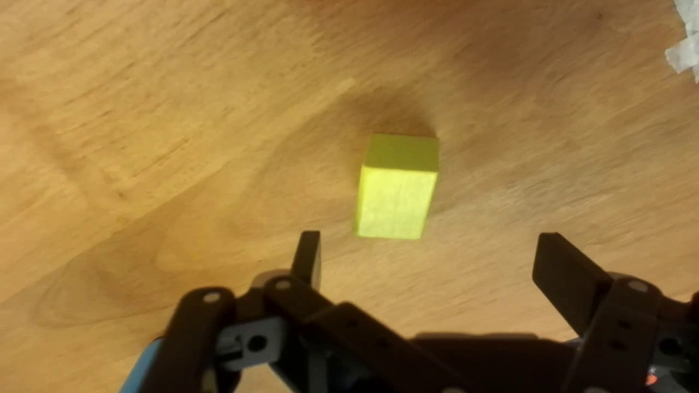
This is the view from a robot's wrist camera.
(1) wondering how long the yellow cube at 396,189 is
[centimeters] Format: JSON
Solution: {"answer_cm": 4.3}
